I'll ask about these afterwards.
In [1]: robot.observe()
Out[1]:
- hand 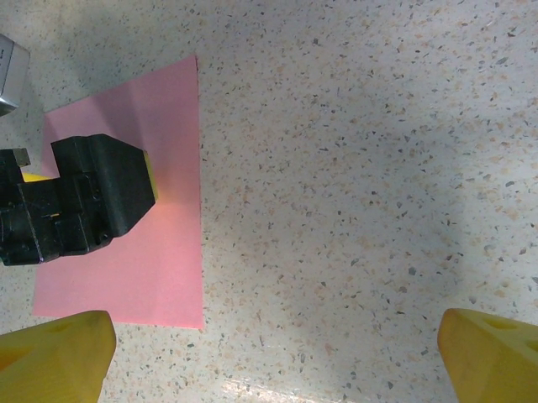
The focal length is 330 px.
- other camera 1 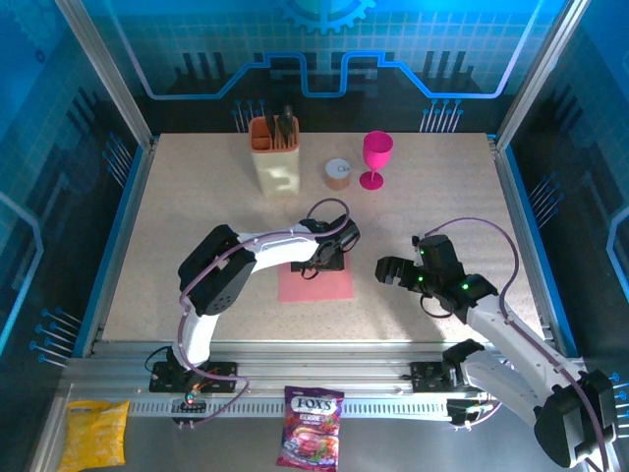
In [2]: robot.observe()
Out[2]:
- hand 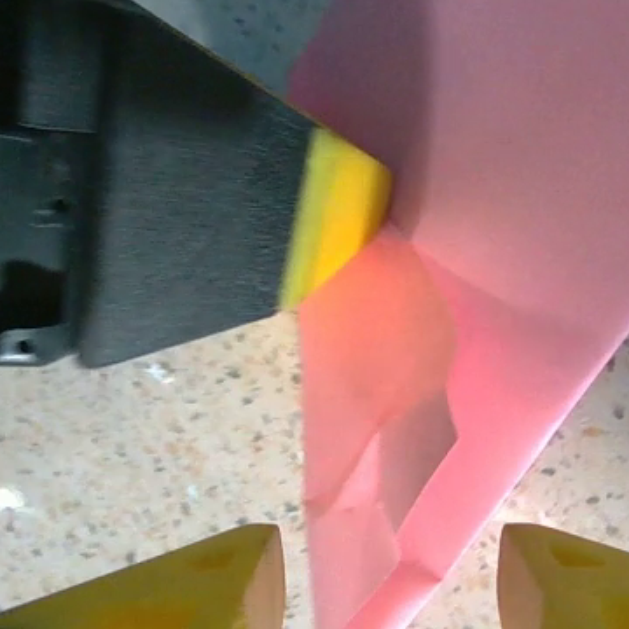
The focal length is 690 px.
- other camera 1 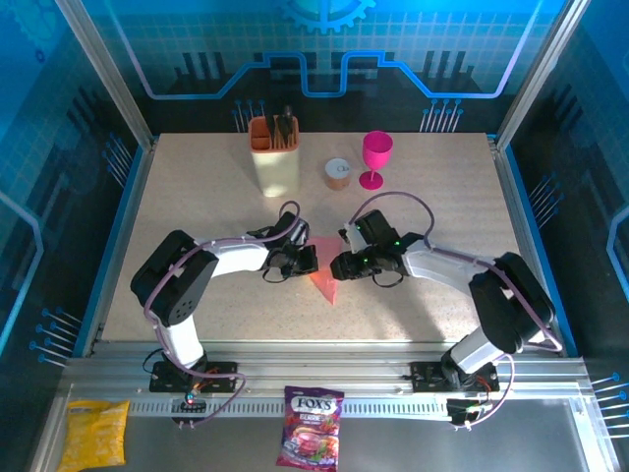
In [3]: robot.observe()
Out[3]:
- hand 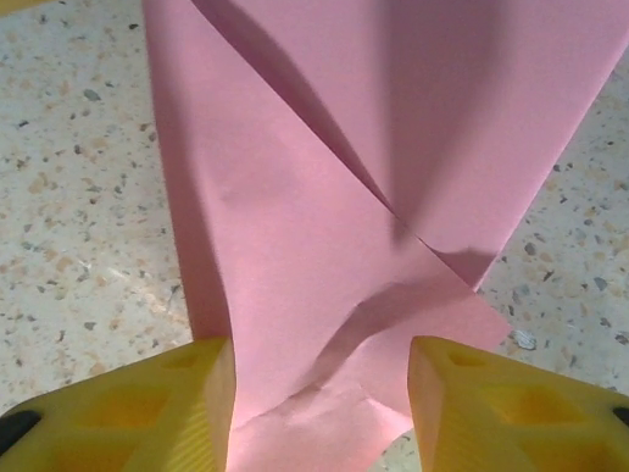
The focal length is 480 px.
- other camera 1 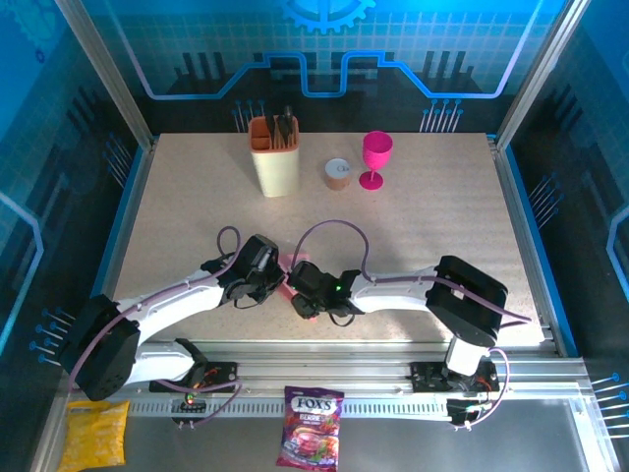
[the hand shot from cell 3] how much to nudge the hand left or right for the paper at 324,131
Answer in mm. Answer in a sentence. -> It's 1 millimeter to the right.
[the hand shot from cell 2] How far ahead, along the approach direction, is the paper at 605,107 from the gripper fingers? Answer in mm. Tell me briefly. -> Around 66 millimeters forward.
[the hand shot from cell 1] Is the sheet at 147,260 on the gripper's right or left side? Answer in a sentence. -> Pretty sure it's left.
